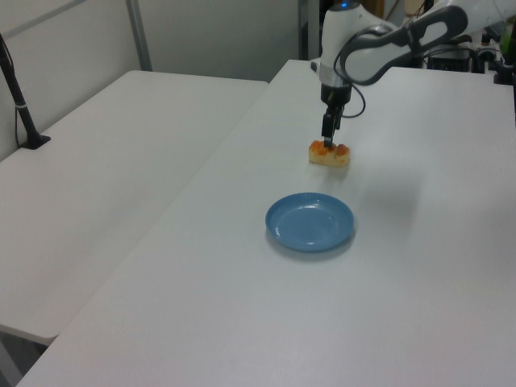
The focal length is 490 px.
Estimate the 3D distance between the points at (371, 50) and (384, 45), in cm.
2.8
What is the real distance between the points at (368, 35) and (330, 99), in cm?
20.9
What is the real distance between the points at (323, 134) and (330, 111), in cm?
5.7
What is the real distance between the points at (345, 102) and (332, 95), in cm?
4.0
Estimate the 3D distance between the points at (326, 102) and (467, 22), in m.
0.381
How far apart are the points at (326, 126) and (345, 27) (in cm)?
23.7
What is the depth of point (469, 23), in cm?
91.5
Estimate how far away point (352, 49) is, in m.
1.004
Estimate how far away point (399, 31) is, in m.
0.953
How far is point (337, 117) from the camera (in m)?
1.227
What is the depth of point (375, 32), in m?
1.029
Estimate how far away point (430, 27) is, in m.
0.927
